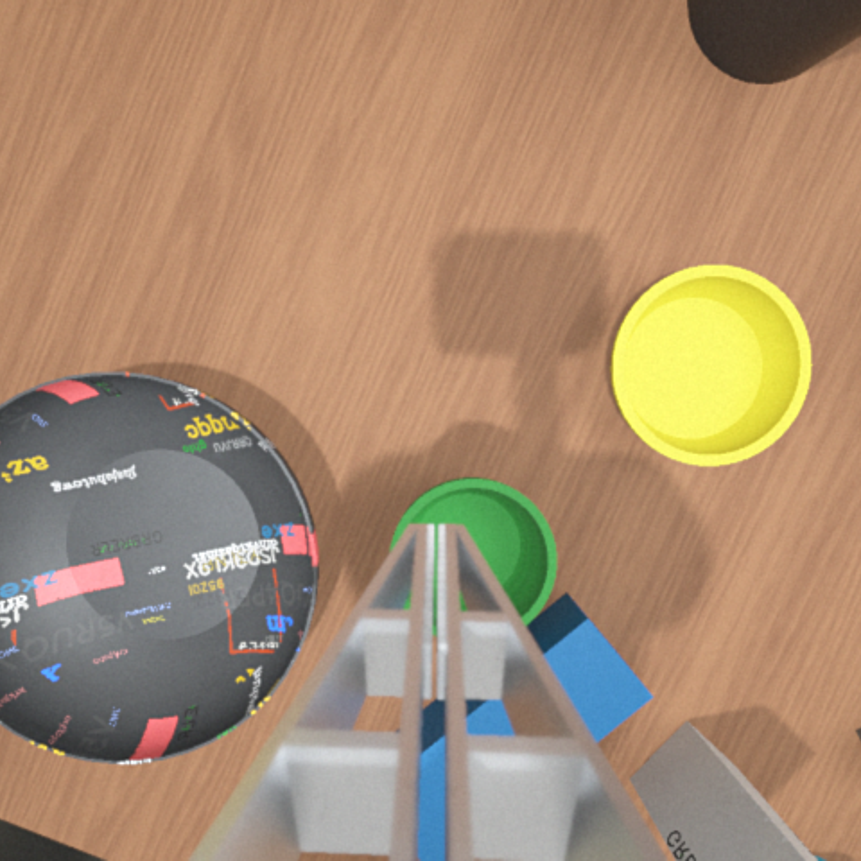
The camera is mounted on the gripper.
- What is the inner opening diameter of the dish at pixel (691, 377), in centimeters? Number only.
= 6.7
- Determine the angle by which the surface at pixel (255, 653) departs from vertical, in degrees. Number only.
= 50
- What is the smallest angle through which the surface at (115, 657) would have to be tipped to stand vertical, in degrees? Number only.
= 61
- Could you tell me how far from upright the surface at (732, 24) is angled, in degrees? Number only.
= 8
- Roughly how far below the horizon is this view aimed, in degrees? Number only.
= 86
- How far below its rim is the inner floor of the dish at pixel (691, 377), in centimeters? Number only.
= 1.4
